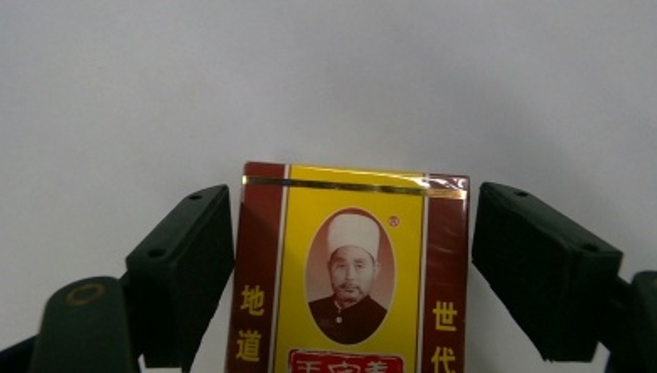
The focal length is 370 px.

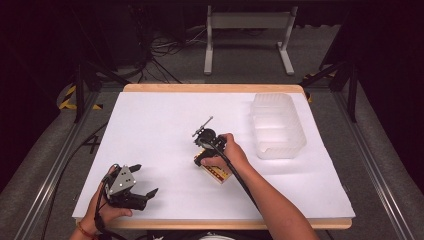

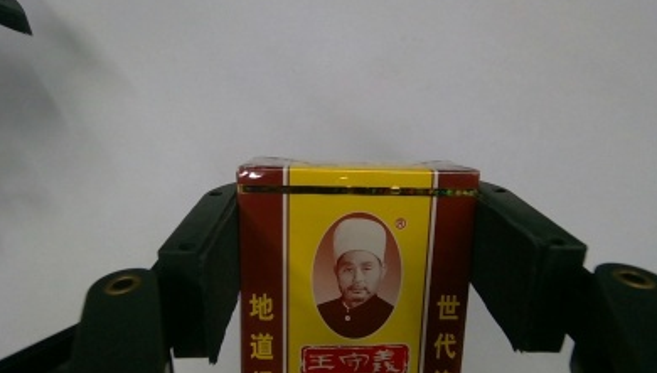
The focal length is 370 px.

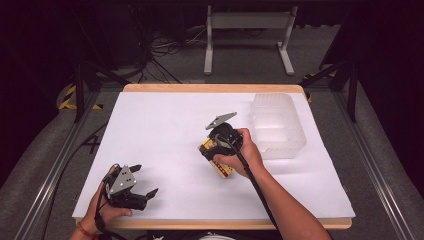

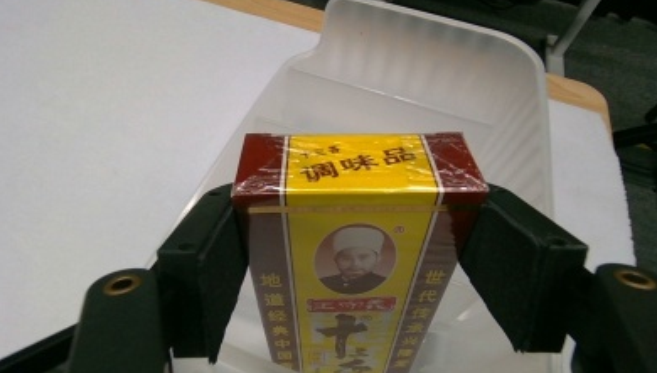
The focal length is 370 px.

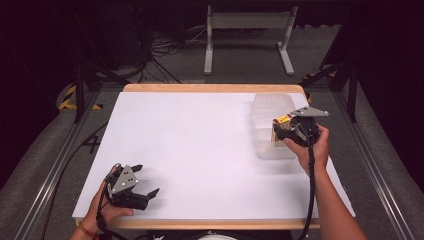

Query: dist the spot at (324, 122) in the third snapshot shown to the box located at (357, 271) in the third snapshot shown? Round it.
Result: 0.15 metres
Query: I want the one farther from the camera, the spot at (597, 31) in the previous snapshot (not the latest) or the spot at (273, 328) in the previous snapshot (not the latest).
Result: the spot at (597, 31) in the previous snapshot (not the latest)
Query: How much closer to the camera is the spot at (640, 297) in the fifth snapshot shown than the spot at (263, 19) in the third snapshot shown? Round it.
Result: 0.20 metres
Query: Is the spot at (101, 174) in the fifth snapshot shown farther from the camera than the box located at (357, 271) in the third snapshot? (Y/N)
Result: Y
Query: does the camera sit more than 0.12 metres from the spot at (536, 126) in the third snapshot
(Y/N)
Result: Y
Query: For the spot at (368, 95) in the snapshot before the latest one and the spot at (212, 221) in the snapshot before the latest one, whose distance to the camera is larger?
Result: the spot at (368, 95) in the snapshot before the latest one
